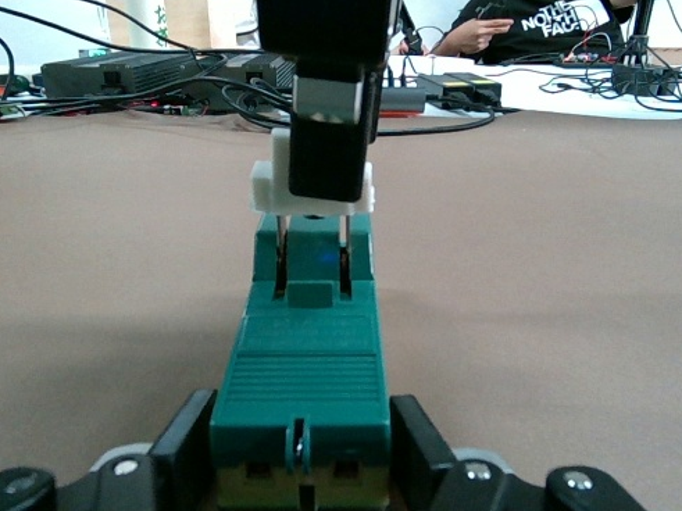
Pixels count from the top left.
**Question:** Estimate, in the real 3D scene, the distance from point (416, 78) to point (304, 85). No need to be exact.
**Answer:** 0.68 m

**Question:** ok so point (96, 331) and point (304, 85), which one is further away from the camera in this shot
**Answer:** Point (96, 331)

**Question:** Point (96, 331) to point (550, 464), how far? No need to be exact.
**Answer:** 0.17 m

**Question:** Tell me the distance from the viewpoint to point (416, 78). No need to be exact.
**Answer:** 0.78 m

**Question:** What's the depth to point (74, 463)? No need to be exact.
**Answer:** 0.15 m

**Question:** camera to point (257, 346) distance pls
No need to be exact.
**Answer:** 0.15 m

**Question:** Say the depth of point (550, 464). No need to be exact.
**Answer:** 0.15 m

